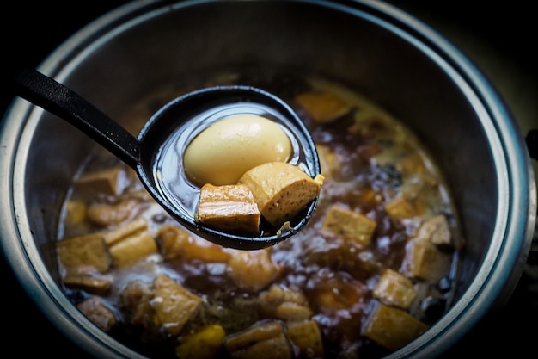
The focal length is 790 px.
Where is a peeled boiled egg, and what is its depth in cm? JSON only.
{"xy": [235, 149], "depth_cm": 39.2}
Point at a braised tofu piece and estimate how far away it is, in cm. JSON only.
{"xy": [281, 190], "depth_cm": 36.7}
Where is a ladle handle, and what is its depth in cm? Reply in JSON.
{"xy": [76, 113], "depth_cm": 36.5}
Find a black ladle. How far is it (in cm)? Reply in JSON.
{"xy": [160, 133], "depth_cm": 41.0}
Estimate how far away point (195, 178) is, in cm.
39.8
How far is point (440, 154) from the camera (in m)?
0.50
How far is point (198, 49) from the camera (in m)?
0.52
